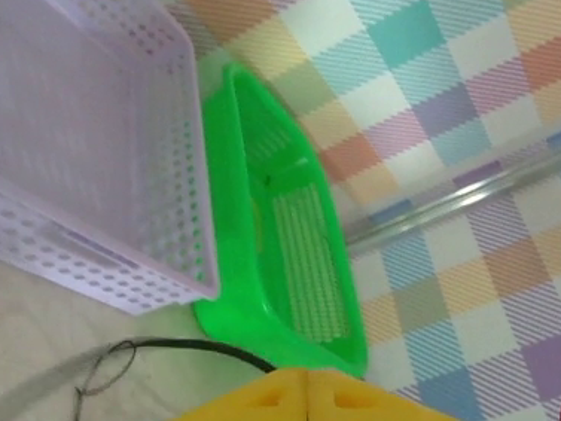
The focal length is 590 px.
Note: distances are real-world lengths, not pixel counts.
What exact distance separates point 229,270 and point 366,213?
22.79 inches

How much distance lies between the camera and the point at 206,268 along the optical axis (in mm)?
502

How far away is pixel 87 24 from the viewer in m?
0.619

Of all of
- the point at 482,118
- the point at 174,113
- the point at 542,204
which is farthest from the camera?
the point at 542,204

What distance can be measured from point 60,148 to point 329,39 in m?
0.414

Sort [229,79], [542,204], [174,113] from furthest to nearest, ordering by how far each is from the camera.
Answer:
[542,204]
[229,79]
[174,113]

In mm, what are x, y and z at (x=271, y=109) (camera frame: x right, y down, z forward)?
(-12, -140, 802)

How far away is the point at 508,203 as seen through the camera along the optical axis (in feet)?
3.405

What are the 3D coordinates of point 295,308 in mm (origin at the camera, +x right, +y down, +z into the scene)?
(20, 128, 777)

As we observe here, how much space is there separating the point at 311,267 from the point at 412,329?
12.33 inches

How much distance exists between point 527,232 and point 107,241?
0.809 metres

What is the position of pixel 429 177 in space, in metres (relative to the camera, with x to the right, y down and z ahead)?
(0.269, -0.059, 1.043)

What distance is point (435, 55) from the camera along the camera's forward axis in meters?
0.826

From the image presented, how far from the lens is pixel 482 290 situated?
0.986 meters

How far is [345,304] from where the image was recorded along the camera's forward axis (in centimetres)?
75.8

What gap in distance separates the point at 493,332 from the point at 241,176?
1.857ft

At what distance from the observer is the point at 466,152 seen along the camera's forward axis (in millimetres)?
1002

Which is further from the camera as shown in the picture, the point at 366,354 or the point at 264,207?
the point at 264,207

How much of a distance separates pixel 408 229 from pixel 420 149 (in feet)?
0.599

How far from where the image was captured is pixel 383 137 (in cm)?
94.7

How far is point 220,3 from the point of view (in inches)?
28.48

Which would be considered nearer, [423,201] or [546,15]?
[546,15]

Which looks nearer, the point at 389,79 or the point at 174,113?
the point at 174,113
